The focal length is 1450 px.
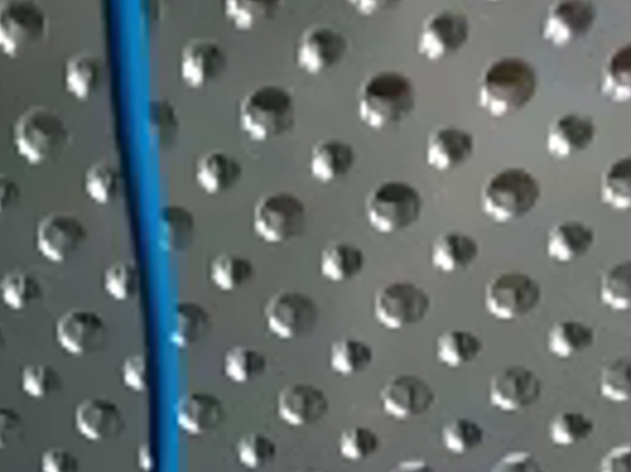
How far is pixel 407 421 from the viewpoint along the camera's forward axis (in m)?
0.281

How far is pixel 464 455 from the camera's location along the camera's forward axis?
28.4 centimetres

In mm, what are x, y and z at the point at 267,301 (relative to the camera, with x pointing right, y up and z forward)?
(-9, -12, 269)

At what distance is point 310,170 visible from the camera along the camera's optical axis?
25.9cm

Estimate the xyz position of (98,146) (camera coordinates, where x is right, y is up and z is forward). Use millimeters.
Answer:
(-38, 16, 256)

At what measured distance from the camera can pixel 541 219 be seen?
0.263 metres

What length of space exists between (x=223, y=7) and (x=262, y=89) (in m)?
0.015

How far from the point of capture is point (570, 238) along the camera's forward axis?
268mm

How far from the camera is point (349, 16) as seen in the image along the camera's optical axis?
24.7 cm

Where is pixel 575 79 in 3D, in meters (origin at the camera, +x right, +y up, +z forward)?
(0.043, 0.025, 0.252)

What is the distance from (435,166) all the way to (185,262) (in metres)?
0.048

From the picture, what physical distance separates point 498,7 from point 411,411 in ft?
0.260

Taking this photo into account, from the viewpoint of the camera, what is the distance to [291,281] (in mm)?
268

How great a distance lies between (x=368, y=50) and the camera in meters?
0.250

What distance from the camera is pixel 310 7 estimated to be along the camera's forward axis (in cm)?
24.6

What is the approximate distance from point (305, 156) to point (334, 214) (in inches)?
0.48

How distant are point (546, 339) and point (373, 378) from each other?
0.107 ft

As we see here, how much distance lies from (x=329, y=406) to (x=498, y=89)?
6.8cm
